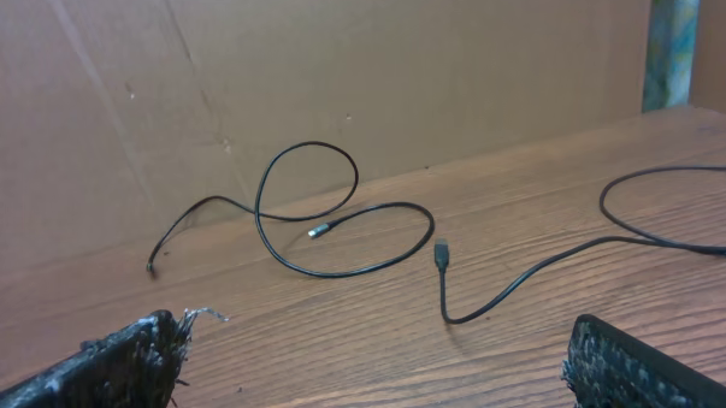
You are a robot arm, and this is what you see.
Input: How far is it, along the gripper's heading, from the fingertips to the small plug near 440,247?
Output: 291 millimetres along the approach axis.
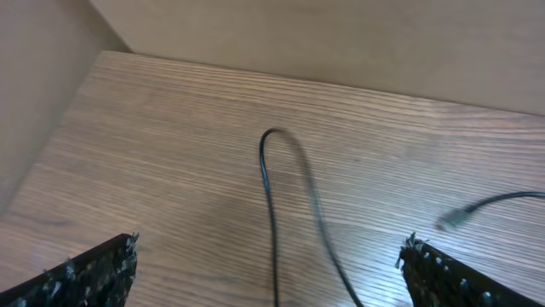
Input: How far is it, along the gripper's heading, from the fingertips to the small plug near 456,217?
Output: 153 millimetres along the approach axis.
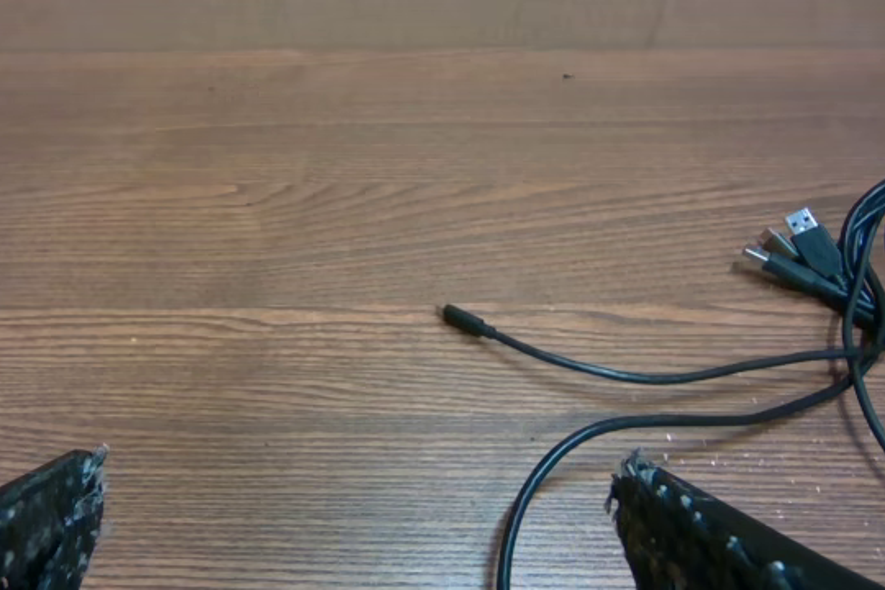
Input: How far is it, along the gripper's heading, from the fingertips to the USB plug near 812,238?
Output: 217 millimetres along the approach axis.
